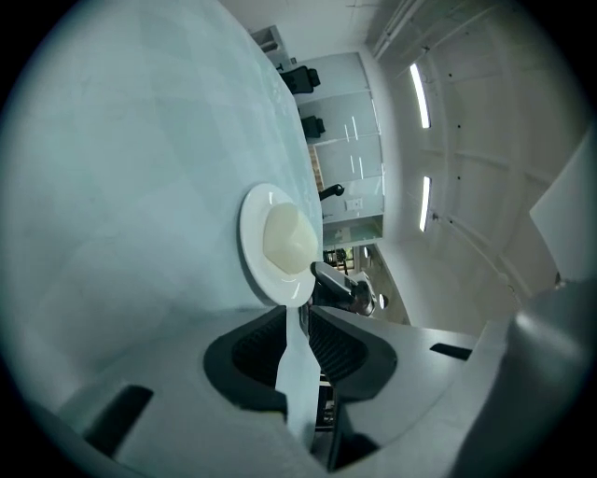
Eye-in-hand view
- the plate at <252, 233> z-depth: 0.13 m.
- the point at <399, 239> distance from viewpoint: 3.90 m.
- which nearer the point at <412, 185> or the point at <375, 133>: The point at <375, 133>.
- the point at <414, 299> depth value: 2.31 m.
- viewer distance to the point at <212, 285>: 0.08 m.
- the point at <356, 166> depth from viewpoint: 3.25 m.
